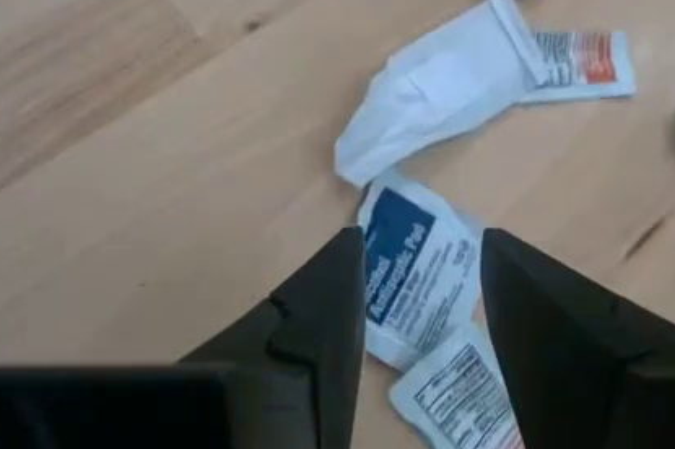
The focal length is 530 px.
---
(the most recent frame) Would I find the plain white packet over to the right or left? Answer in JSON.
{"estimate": "right"}

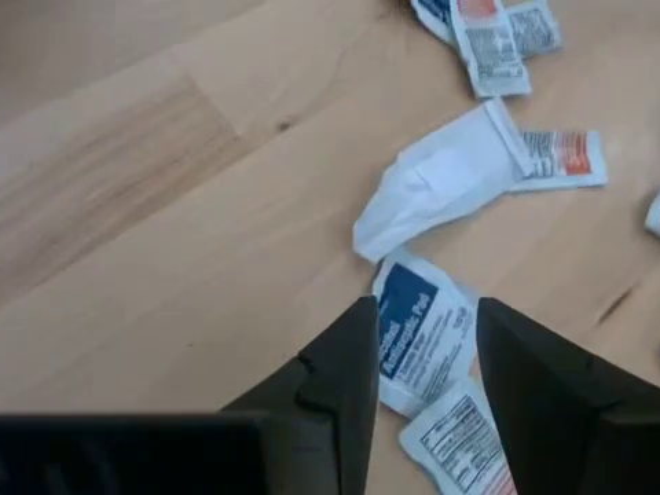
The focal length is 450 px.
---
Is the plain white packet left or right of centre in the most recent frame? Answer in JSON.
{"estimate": "right"}

